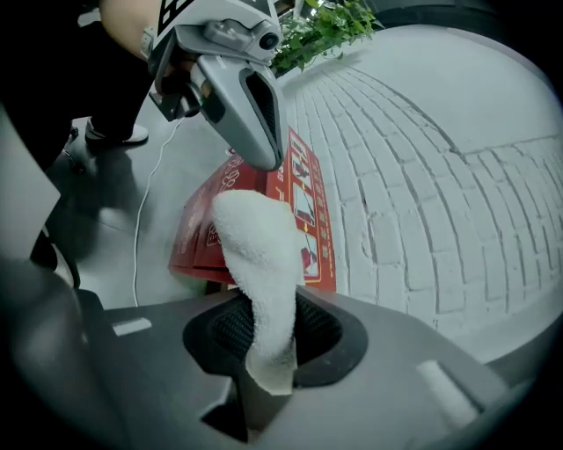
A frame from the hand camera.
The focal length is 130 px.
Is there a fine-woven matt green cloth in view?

No.

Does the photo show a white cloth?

Yes.

